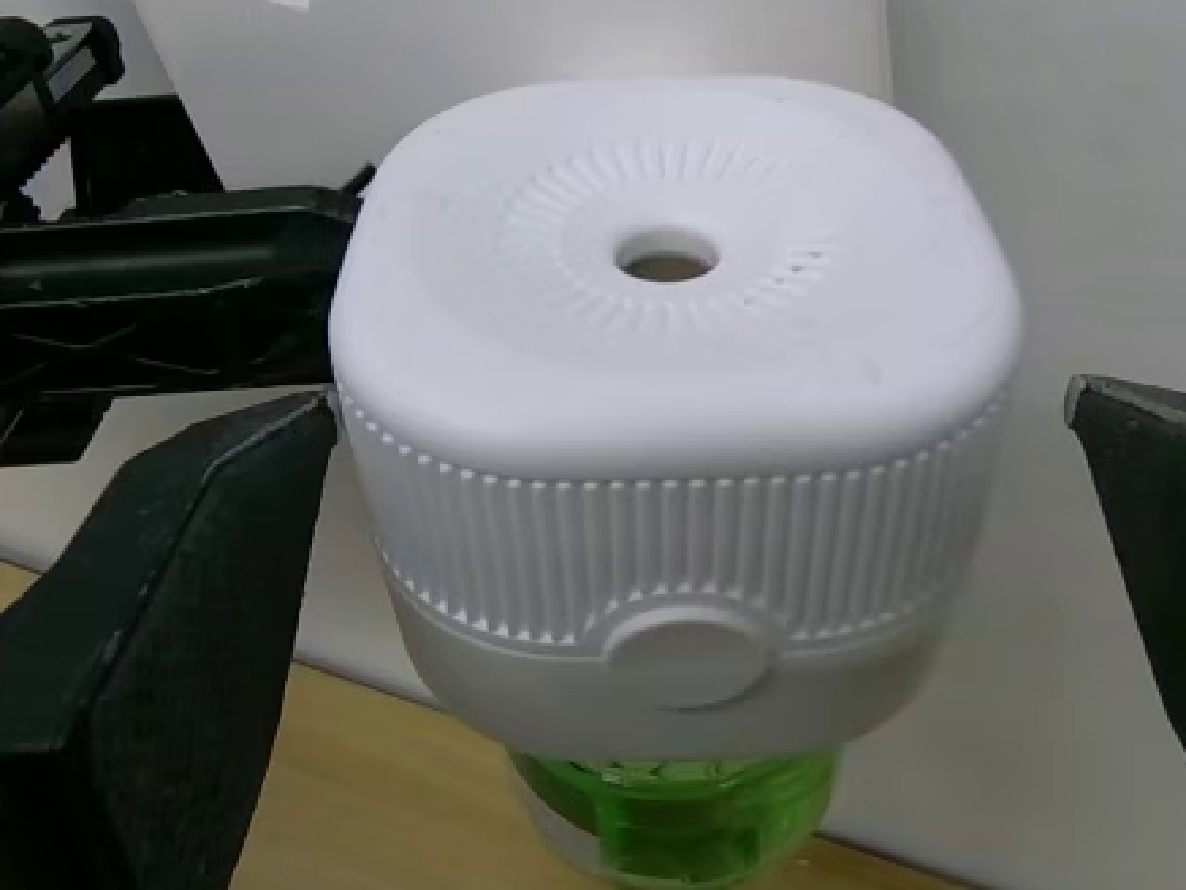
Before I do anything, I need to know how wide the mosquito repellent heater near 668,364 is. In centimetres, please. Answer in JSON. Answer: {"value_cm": 5.3}
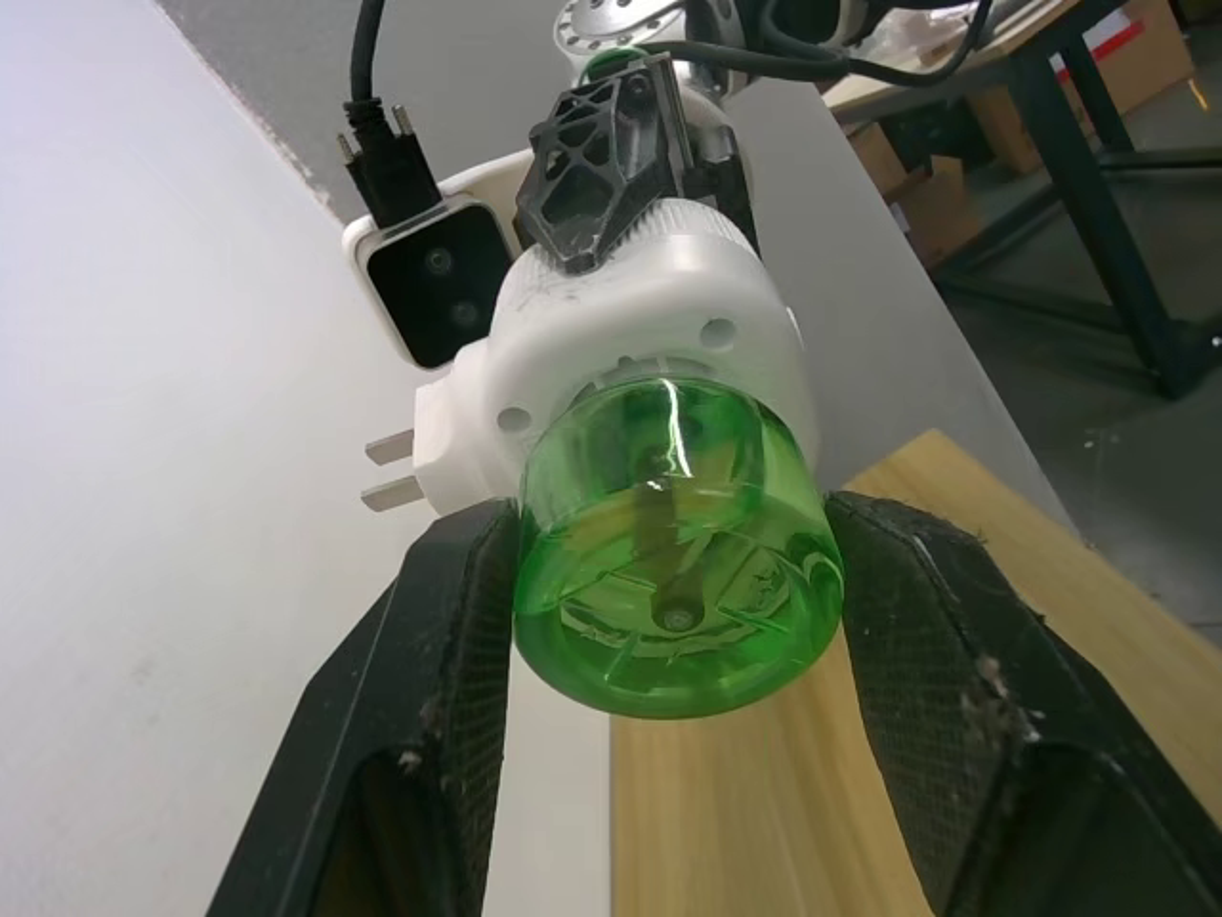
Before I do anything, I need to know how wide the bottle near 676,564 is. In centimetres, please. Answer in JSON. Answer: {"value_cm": 3.8}
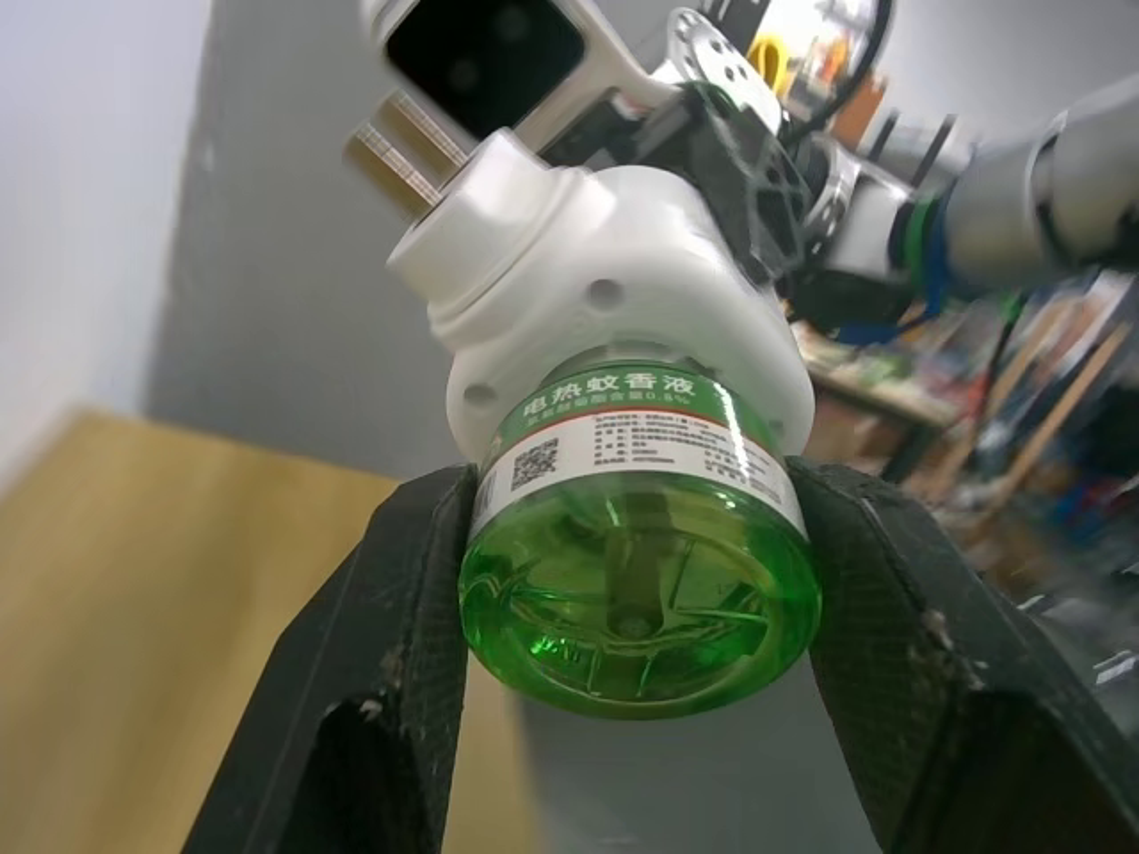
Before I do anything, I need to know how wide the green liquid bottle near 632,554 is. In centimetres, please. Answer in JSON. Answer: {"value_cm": 3.7}
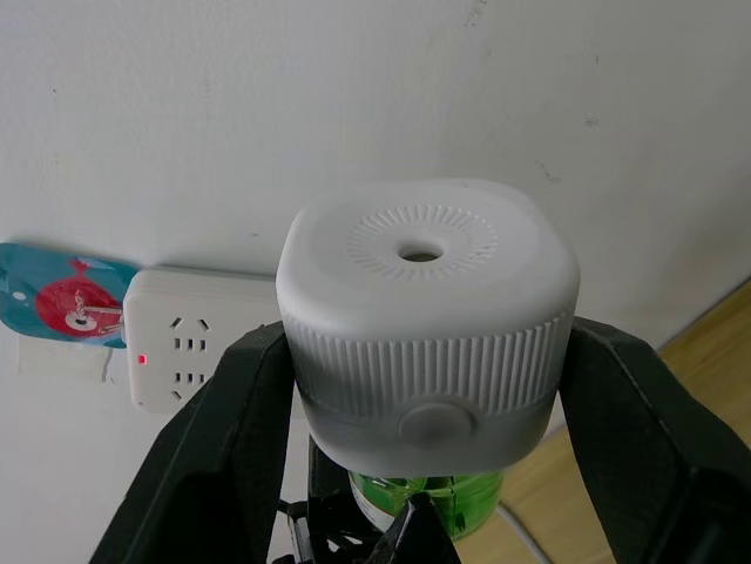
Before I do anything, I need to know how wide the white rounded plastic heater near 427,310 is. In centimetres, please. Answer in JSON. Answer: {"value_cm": 5.0}
